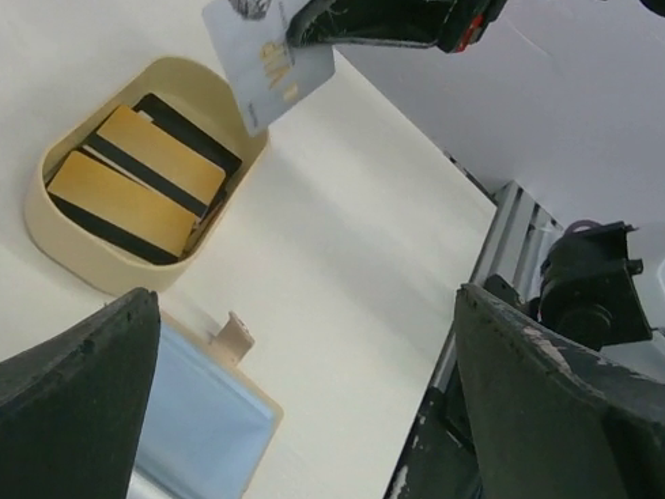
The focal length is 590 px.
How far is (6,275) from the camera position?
30.6 cm

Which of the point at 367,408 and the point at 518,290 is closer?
the point at 367,408

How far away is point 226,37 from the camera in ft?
0.722

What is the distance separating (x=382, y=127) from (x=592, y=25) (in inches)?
9.81

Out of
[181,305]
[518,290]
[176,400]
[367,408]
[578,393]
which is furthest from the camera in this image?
[518,290]

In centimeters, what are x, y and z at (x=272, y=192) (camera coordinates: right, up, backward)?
(-4.8, 4.6, -47.0)

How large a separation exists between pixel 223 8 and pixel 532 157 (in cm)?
59.4

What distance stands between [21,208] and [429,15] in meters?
0.248

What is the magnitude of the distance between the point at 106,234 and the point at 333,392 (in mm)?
179

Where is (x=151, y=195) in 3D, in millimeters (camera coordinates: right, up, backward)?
(-114, 34, -365)

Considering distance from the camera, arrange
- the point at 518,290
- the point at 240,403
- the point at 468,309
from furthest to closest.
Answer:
the point at 518,290 > the point at 240,403 > the point at 468,309

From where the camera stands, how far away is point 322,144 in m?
0.545

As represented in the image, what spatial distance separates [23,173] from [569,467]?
348 millimetres

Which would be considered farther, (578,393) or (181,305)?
(181,305)

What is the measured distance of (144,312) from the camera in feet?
0.433

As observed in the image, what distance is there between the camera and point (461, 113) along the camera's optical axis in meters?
0.734

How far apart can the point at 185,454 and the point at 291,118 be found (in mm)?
328

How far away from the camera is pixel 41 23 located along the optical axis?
1.362ft

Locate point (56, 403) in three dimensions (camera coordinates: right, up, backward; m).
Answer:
(-0.041, -0.023, -0.087)

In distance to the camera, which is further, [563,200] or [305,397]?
[563,200]

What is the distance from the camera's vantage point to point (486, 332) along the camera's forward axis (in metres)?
0.121

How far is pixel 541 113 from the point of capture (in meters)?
0.699

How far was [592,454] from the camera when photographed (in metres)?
0.077
